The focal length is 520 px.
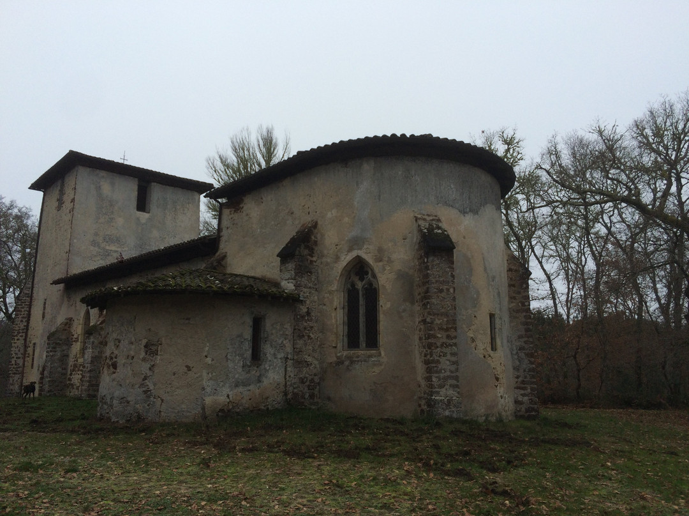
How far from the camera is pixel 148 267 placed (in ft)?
61.6

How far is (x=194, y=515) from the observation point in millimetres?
5414

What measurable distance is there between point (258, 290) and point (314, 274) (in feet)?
5.88

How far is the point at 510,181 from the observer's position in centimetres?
1420

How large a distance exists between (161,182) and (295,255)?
1459cm

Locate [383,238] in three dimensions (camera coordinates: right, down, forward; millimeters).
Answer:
(901, -454, 12148)

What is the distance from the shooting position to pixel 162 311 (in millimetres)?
11000

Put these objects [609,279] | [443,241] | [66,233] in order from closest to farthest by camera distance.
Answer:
[443,241] < [609,279] < [66,233]

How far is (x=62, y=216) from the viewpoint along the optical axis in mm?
22906

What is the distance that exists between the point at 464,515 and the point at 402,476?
148 centimetres

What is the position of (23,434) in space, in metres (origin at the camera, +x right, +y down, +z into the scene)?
(-6.27, 3.45, 10.17)

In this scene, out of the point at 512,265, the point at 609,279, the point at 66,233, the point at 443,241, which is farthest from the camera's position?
the point at 66,233

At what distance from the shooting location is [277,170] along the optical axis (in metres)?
13.8

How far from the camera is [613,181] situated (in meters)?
20.3

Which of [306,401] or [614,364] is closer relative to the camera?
[306,401]

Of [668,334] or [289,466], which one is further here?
[668,334]

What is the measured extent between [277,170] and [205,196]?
288cm

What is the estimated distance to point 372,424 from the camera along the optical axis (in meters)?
10.6

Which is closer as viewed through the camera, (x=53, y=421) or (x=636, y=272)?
(x=53, y=421)

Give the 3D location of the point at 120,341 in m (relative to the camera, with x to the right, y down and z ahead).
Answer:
(-4.83, 1.81, 11.23)

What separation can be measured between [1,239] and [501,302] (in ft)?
95.4

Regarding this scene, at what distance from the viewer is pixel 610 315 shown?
23.9 metres

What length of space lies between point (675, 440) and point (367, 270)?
25.2 ft
